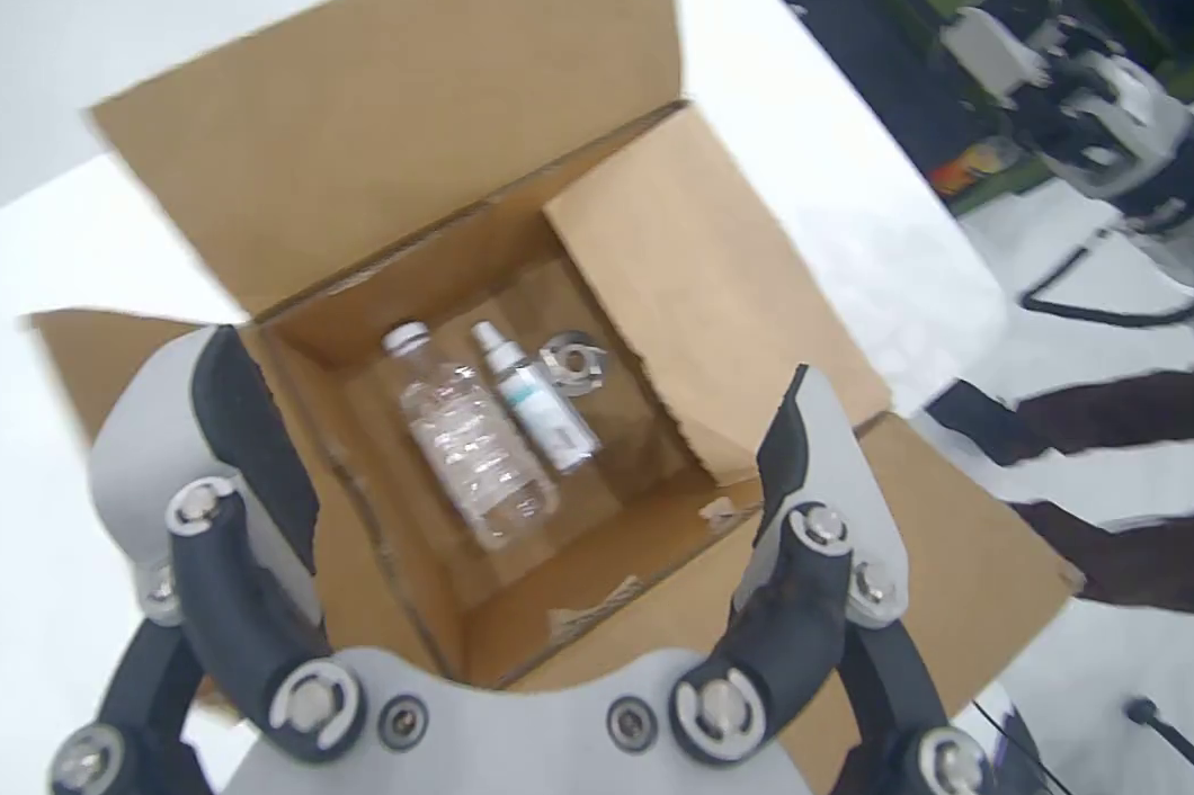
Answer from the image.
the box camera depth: 293 mm
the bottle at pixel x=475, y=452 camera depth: 402 mm
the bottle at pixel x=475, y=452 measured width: 67 mm
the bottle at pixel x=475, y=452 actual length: 185 mm
